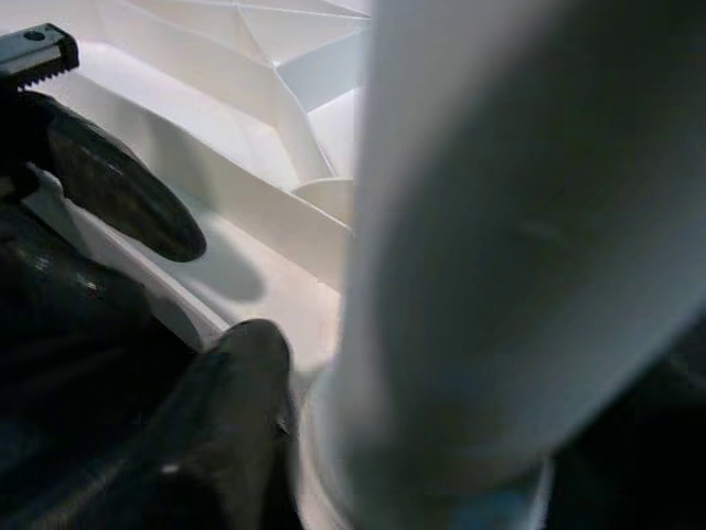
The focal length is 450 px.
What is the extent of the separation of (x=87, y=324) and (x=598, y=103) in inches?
4.60

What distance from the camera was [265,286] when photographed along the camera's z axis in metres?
0.146

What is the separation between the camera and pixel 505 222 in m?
0.075

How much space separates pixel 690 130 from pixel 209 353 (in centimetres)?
9.2

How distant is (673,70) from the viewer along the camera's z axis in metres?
0.075

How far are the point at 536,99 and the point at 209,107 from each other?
210mm

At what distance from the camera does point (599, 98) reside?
0.252 feet

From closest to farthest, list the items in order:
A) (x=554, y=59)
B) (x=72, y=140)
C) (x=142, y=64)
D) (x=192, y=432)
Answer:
(x=192, y=432) → (x=554, y=59) → (x=72, y=140) → (x=142, y=64)

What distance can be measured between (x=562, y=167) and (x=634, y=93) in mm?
18

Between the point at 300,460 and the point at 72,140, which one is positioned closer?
the point at 300,460

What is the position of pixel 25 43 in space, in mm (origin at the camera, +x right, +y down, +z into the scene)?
(-98, -65, 132)

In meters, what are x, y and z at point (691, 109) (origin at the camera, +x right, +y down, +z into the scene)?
(0.059, -0.026, 0.077)

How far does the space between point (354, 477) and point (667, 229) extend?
2.80 inches

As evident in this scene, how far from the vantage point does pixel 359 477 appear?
2.75 inches

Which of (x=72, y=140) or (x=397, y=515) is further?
(x=72, y=140)

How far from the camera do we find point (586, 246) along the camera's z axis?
0.263ft

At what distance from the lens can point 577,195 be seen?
7.8cm

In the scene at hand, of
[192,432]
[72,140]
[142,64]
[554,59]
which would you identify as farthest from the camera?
[142,64]

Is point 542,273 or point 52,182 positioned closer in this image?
point 542,273

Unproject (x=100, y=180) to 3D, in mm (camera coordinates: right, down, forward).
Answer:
(-83, -26, 145)

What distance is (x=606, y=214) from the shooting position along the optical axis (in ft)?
0.263

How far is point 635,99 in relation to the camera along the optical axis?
0.253ft

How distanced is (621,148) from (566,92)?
14 mm
